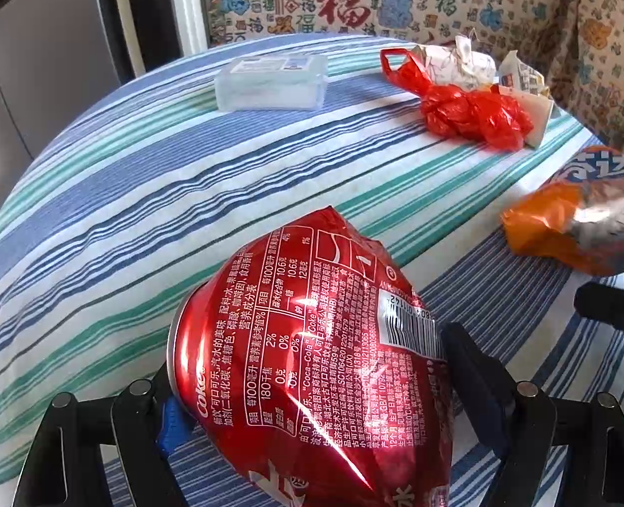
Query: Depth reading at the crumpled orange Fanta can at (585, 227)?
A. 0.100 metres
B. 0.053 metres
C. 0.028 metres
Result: A.
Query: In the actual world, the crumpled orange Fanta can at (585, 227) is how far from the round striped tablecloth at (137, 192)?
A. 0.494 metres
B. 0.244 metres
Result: B.
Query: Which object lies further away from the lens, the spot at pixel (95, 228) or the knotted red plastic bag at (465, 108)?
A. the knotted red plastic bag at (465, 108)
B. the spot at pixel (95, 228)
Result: A.
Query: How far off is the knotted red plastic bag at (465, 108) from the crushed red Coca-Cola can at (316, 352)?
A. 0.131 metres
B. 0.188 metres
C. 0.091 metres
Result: B.
